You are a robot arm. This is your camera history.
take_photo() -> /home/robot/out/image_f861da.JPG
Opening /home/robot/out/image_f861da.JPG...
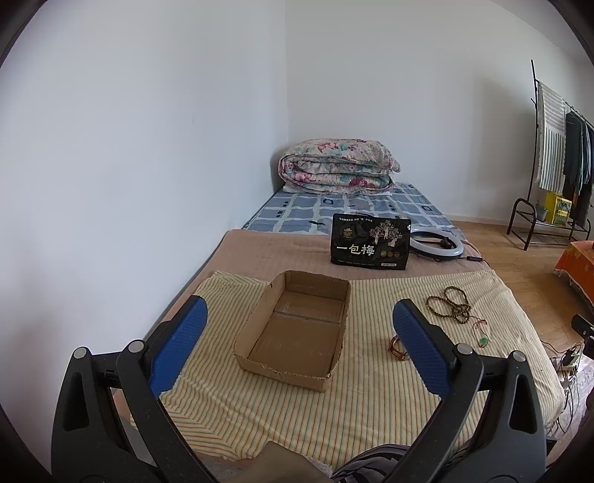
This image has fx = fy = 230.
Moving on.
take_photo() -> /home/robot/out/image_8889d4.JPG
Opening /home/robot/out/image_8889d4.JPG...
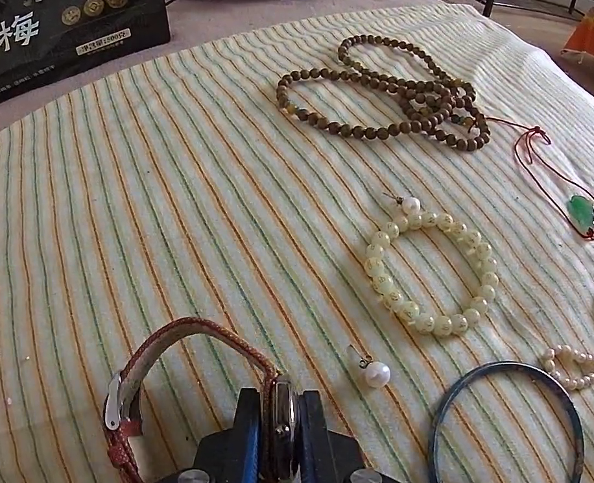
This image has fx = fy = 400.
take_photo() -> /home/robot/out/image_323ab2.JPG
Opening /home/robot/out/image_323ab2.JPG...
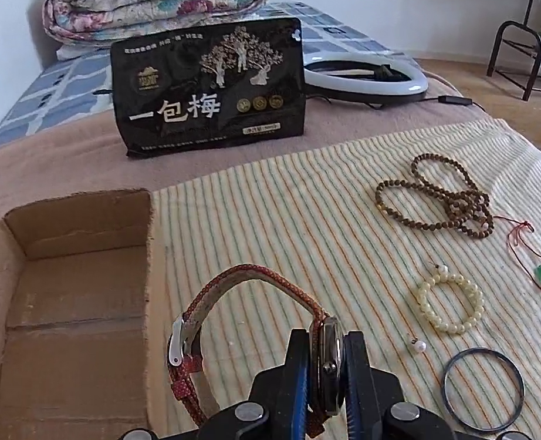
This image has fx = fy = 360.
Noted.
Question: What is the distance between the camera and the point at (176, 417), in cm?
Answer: It's roughly 20.4 cm from the lens.

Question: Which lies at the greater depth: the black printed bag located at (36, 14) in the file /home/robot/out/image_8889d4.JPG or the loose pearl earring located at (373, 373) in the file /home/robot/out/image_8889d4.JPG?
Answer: The black printed bag lies farther out.

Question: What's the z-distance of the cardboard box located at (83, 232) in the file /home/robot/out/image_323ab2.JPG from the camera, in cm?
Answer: The cardboard box located at (83, 232) in the file /home/robot/out/image_323ab2.JPG sits about 29.8 cm away.

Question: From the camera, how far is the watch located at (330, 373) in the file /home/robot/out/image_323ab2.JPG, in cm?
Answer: The depth is 9.8 cm.

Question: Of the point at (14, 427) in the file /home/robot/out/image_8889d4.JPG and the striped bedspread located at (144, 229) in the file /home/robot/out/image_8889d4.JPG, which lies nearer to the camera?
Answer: Going with the point at (14, 427) in the file /home/robot/out/image_8889d4.JPG.

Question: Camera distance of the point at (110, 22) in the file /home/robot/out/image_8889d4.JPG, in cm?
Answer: The point at (110, 22) in the file /home/robot/out/image_8889d4.JPG sits about 26.4 cm away.

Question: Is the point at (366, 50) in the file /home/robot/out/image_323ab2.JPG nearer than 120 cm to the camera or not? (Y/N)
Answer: Y

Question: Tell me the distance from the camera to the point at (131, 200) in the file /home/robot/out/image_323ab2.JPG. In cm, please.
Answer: 28.3 cm from the camera.

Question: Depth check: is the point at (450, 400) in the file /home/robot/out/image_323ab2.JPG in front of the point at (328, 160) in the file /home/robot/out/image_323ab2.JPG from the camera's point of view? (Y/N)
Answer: Y

